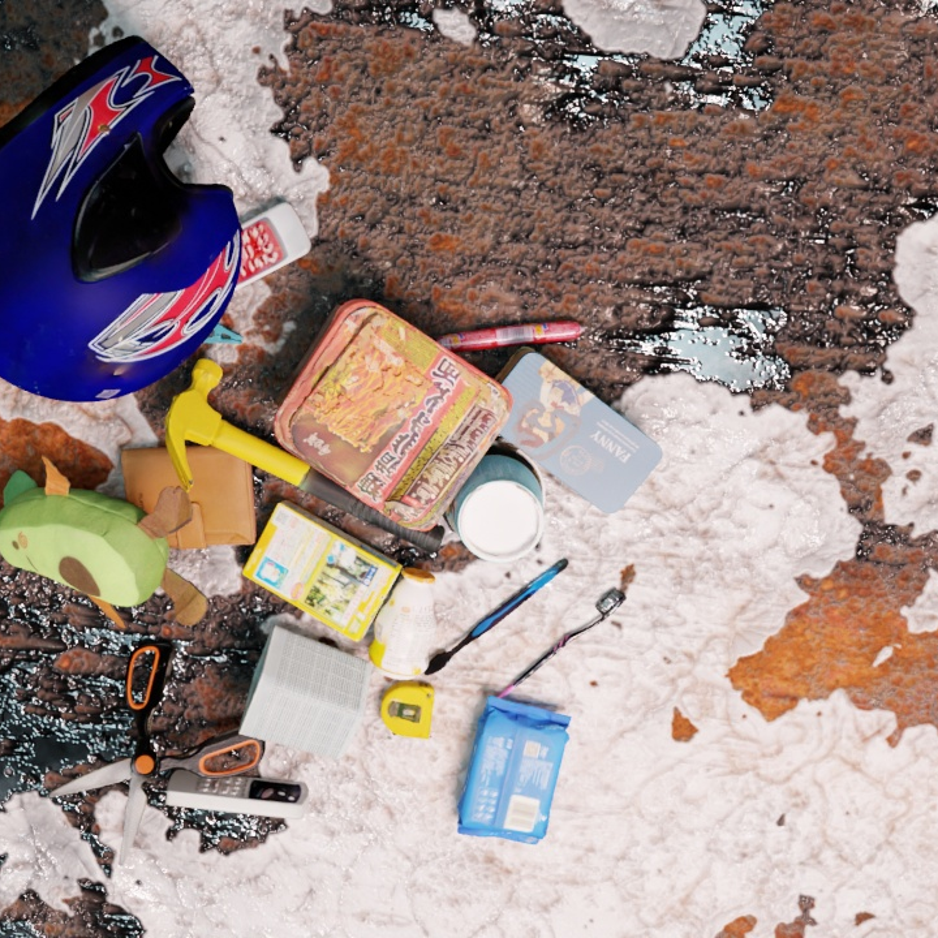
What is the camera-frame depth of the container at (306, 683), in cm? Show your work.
Edges: (320, 641), (290, 747)
Real size across the view ≈ 11.2 cm
Size in pixels = sqrt((320 - 290)^2 + (747 - 641)^2) = 110 px
Focal length ≈ 1200 px
Depth = focal length * real size / size in pixels = 1200 * 11.2 / 110 = 122.2 cm
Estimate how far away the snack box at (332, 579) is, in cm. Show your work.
Edges: (260, 535), (383, 604)
Real size across the view ≈ 14.3 cm
Size in pixels = sqrt((383 - 260)^2 + (604 - 535)^2) = 141 px
Depth = focal length * real size / size in pixels = 1200 * 14.3 / 141 = 121.7 cm
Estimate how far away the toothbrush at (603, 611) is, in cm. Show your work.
Edges: (500, 697), (623, 590)
Real size across the view ≈ 16.8 cm
Size in pixels = sqrt((623 - 500)^2 + (697 - 590)^2) = 163 px
Depth = focal length * real size / size in pixels = 1200 * 16.8 / 163 = 123.7 cm
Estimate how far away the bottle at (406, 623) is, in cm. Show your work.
Edges: (416, 568), (394, 678)
Real size across the view ≈ 11.4 cm
Size in pixels = sqrt((416 - 394)^2 + (678 - 568)^2) = 112 px
Depth = focal length * real size / size in pixels = 1200 * 11.4 / 112 = 122.1 cm
